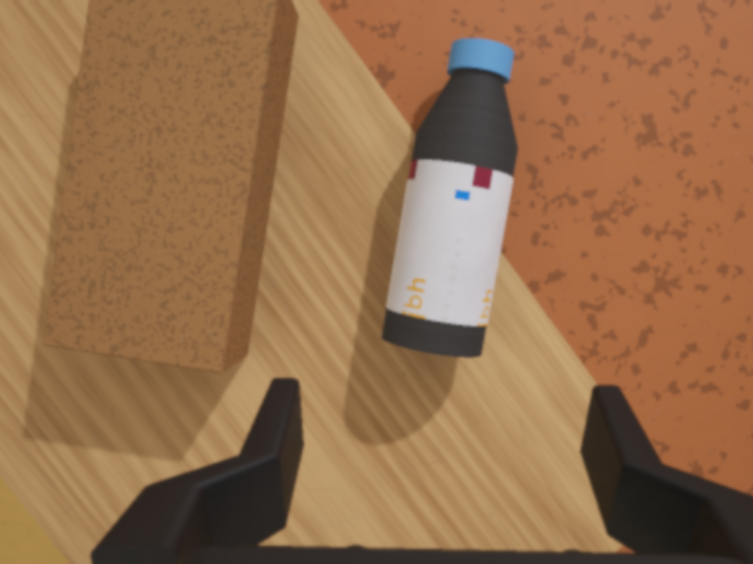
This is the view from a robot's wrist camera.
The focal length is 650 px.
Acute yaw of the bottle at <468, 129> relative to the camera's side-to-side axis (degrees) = 81
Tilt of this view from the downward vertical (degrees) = 4
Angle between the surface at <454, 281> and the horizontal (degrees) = 8
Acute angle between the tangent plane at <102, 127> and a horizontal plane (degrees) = 0
